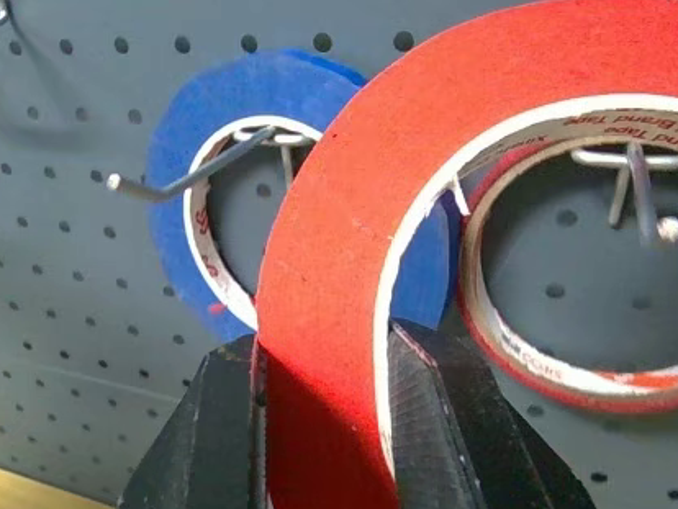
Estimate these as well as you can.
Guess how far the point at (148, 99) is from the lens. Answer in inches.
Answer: 8.9 inches.
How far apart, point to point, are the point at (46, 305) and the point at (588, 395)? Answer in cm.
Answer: 23.6 centimeters.
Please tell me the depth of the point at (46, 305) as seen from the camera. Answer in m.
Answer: 0.296 meters.
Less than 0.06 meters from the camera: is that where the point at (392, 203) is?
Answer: No.
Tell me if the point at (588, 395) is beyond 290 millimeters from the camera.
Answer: No.
